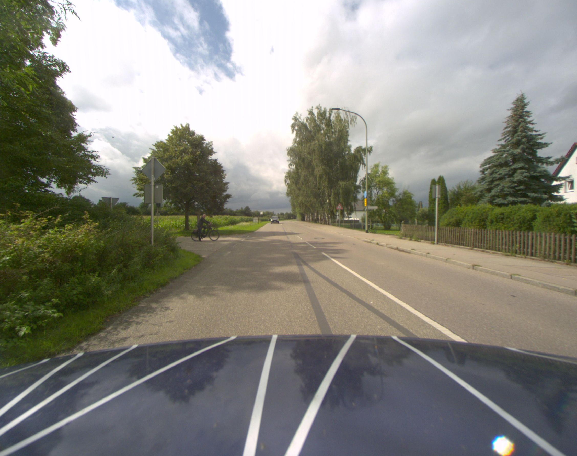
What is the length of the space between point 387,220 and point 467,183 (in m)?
14.6

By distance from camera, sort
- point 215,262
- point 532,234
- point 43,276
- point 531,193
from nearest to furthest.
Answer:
point 43,276 → point 215,262 → point 532,234 → point 531,193

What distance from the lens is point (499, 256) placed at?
879 centimetres

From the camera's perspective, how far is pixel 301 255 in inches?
397

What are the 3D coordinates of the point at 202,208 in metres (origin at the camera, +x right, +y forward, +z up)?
(-8.83, 23.06, 1.94)

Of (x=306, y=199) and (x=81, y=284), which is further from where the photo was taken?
(x=306, y=199)

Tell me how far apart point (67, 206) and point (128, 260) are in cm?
501

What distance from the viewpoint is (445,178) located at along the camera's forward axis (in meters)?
29.4

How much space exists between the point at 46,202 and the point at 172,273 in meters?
4.08

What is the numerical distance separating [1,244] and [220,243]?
11.2 m

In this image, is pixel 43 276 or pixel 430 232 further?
pixel 430 232

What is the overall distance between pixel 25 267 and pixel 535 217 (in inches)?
567

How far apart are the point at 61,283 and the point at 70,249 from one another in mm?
548

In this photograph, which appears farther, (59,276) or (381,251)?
(381,251)

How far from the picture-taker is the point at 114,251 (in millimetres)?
4875

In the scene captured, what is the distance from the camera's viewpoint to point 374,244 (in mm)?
12954

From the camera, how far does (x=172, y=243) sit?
8296mm

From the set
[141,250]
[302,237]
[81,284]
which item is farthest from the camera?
[302,237]

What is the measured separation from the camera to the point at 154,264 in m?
6.46

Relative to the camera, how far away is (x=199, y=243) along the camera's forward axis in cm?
1453

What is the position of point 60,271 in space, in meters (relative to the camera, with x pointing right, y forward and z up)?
(-3.80, 3.69, -0.73)

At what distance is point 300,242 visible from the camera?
604 inches

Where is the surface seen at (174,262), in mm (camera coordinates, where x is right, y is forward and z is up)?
(-3852, 7616, -1130)
